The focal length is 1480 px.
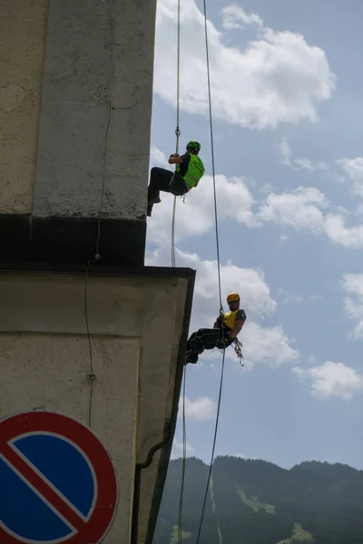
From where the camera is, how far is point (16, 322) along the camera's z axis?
1097 cm

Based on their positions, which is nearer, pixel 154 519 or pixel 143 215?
pixel 143 215

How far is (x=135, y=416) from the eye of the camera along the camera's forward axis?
35.4 feet

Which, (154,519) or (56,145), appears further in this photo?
(154,519)

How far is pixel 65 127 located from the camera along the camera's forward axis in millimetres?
12364

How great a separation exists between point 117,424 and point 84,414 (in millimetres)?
246

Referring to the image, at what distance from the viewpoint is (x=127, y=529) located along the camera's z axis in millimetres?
10281

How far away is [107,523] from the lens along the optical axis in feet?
33.7

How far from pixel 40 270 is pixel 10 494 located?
1750 millimetres

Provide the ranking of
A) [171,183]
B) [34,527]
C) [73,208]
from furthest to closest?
[171,183]
[73,208]
[34,527]

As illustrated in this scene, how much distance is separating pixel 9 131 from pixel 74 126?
563 millimetres

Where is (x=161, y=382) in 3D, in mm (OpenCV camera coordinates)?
(-172, 927, 12409)

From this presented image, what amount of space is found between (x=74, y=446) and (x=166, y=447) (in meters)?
4.11

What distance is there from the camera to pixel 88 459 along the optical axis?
10.4m

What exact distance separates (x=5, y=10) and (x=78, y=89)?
1284 mm

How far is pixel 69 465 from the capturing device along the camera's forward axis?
10.3 metres

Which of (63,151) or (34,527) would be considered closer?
(34,527)

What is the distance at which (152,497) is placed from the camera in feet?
59.3

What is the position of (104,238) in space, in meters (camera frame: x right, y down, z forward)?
(-0.62, -0.27, 11.89)

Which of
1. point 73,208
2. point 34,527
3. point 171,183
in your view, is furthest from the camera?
point 171,183

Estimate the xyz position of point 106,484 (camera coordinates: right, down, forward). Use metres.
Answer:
(-0.53, 1.49, 10.35)

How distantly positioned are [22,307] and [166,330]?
1191 millimetres

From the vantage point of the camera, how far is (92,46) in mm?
12976
